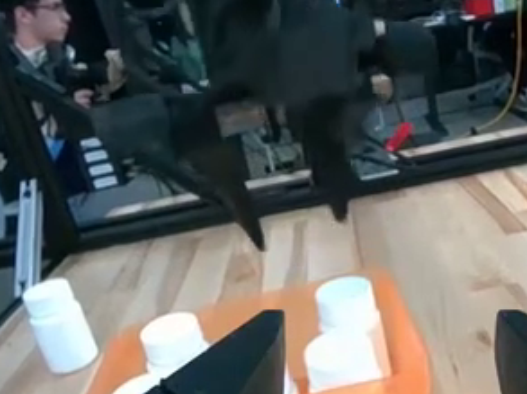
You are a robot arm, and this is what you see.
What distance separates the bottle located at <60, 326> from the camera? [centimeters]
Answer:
46.6
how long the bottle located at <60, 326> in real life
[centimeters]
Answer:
7.6
